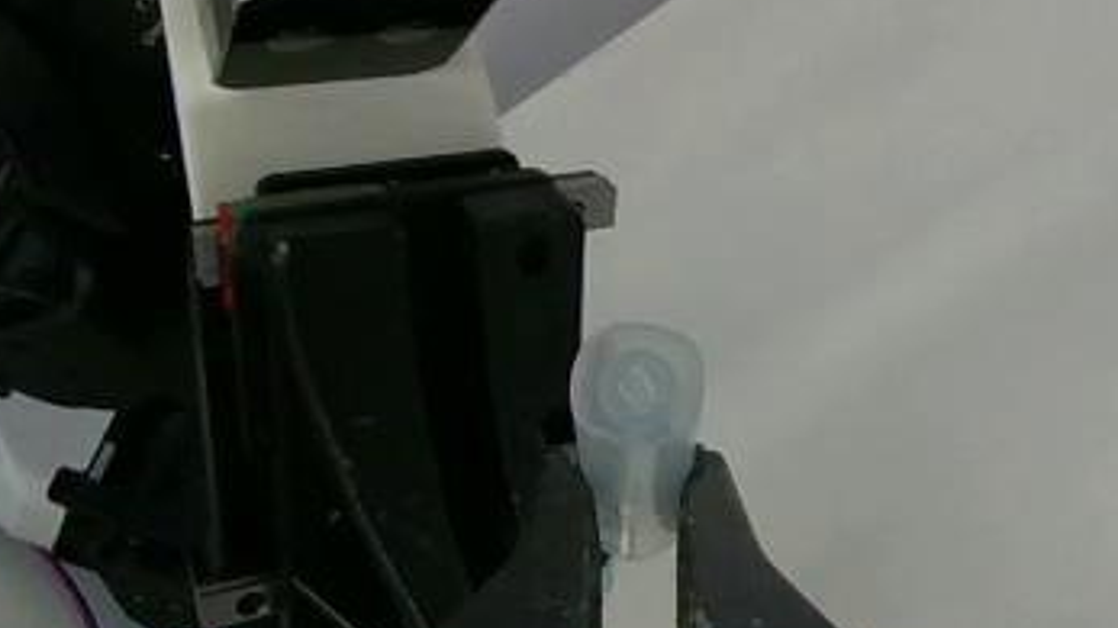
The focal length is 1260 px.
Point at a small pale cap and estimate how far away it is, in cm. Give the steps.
Location: (633, 394)
Endpoints: (637, 323), (637, 558)
Span in the image = 558 - 323 = 235 px
Real span ≈ 2.6 cm
Distance = focal length * real span / span in the image = 1260 * 2.6 / 235 = 13.9 cm
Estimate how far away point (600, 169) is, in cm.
67.2
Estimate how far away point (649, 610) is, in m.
0.499
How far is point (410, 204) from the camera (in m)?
0.219
